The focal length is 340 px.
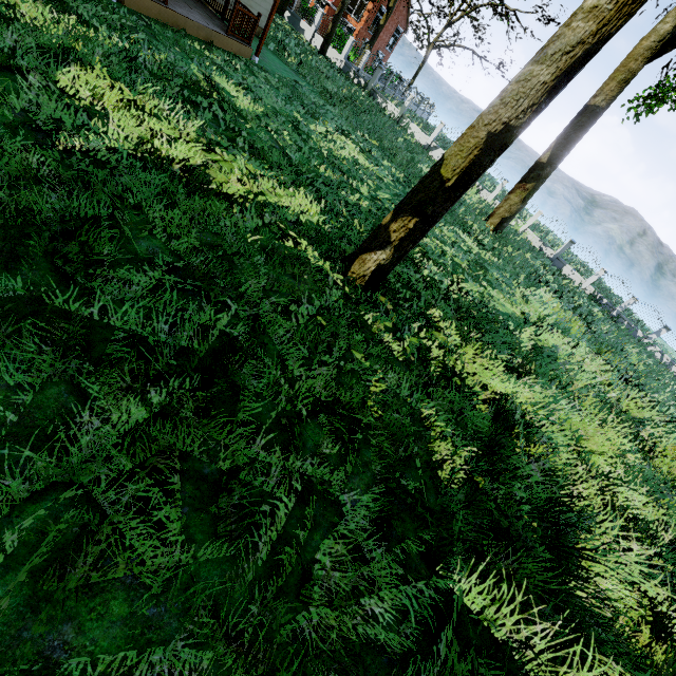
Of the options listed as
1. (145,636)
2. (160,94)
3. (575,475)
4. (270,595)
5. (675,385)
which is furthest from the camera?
(675,385)

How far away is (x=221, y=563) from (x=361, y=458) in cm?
182

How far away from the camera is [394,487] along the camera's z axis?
12.8 ft

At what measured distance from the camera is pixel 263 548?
2.71 metres

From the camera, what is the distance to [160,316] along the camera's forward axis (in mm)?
3395

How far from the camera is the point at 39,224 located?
3.41 metres

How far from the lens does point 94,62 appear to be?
6.06m

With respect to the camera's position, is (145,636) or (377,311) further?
(377,311)

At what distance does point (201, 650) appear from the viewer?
7.18ft

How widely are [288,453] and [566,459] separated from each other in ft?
19.6

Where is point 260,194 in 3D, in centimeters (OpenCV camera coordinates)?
(-151, -279, 658)

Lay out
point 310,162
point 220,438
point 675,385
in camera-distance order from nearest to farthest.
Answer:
point 220,438, point 310,162, point 675,385

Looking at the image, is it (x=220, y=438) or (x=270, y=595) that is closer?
(x=270, y=595)

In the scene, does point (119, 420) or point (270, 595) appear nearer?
point (270, 595)

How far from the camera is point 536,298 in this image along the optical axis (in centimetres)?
1384

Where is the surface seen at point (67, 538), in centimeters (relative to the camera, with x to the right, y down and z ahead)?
(-173, 128, 216)

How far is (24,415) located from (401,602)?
10.9ft

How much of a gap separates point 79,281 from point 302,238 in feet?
12.5

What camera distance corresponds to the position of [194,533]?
8.40ft

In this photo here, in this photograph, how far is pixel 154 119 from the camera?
222 inches

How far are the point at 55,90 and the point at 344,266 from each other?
5086mm

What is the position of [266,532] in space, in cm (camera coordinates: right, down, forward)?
(-60, 164, 285)

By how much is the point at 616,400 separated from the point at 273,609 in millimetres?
12904
